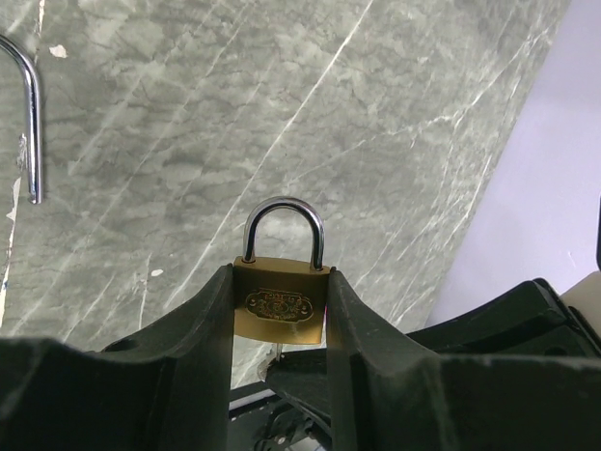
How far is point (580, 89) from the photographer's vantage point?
55.9cm

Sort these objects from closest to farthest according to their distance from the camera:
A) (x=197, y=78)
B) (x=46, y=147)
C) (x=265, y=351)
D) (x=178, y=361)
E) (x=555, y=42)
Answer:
1. (x=178, y=361)
2. (x=46, y=147)
3. (x=197, y=78)
4. (x=265, y=351)
5. (x=555, y=42)

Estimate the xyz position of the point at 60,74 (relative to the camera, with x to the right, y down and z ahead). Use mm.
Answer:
(-117, -73, 182)

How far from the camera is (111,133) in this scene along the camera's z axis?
8.18 inches

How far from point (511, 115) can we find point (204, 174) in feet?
1.636

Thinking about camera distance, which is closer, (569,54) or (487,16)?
(487,16)

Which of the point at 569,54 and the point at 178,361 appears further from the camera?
the point at 569,54

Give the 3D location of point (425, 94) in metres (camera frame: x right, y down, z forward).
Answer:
(0.129, -0.135, 0.389)

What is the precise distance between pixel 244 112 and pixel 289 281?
0.156 metres

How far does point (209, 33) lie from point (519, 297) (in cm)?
21.3

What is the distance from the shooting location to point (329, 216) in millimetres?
363

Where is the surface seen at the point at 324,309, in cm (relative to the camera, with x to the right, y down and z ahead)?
(0.9, 3.2, 14.5)

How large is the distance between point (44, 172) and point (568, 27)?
713mm

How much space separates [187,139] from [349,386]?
0.202 metres

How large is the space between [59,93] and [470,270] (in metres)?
0.642

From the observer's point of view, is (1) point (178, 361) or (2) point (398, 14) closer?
(1) point (178, 361)

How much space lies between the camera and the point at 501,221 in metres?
0.626

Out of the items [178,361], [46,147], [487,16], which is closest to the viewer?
[178,361]

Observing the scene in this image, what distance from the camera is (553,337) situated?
132 millimetres

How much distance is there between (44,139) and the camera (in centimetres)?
18.8

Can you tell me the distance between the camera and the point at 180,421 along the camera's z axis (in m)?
0.070

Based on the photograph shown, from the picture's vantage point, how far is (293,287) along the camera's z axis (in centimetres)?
14.1

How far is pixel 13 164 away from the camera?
183 millimetres
